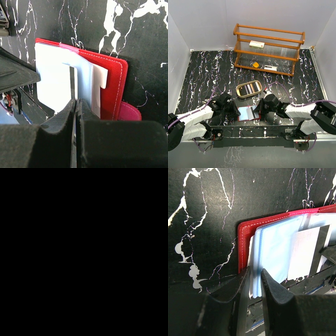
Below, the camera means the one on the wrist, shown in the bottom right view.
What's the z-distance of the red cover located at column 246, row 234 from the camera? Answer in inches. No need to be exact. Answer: 5 inches
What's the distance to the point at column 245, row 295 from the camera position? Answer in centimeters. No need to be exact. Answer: 12 centimeters
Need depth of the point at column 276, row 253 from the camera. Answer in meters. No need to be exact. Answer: 0.15 meters
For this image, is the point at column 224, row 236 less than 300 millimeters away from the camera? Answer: yes
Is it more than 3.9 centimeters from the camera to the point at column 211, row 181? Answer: yes
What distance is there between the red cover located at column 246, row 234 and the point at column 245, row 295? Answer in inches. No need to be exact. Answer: 2 inches
